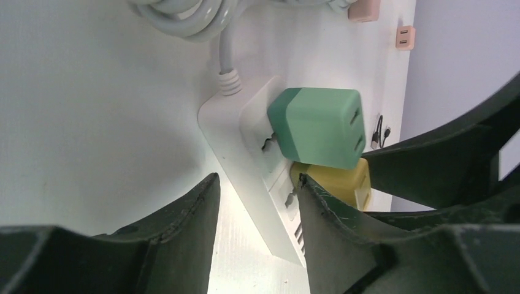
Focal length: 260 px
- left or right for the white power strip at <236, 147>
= left
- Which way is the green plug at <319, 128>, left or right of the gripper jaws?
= right
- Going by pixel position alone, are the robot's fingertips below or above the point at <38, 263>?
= above
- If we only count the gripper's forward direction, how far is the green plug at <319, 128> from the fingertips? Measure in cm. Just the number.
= 1.1
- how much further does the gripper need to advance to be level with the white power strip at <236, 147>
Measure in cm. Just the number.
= 1.1
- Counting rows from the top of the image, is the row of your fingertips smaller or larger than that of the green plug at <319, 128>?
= larger
